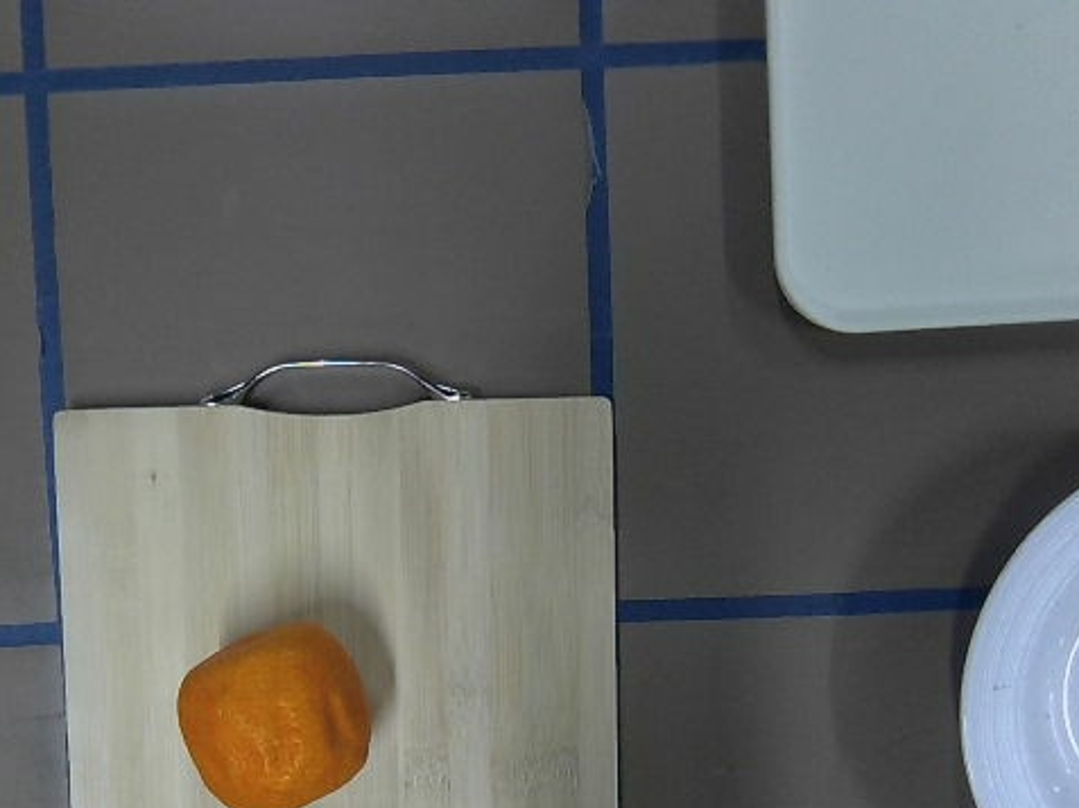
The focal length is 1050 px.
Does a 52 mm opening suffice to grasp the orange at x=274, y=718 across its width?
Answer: No
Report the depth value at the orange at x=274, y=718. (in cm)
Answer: 39.3 cm, roughly.
